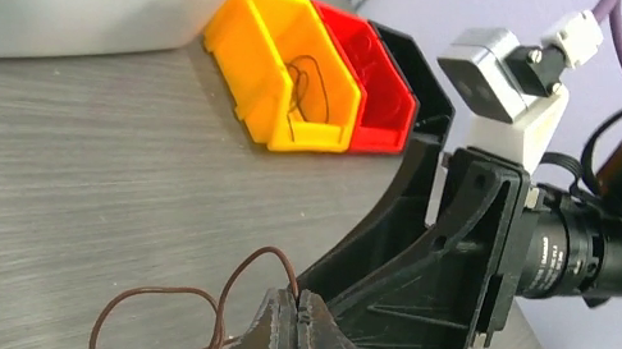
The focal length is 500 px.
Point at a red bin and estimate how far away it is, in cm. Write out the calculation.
Position in the image: (387, 111)
Opposite edges: (356, 16), (389, 153)
Span in pixels = √((389 − 356)² + (153 − 16)²) = 141 px
True span ≈ 18.5 cm
Depth = focal length × true span / span in pixels = 500 × 18.5 / 141 = 65.6 cm
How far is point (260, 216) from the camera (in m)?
0.469
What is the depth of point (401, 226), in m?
0.283
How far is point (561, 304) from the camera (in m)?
0.753
